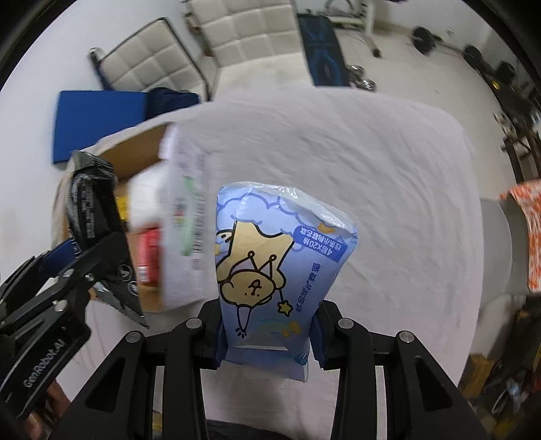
### Estimate how far the spot at [193, 116] lies from the spot at [148, 210] in the physical scene.
0.221 m

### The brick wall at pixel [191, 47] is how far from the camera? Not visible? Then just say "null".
null

### Locate the white-draped desk and estimate the distance from the camera (m). Not visible? Then just say "null".
[389, 190], 0.282 m

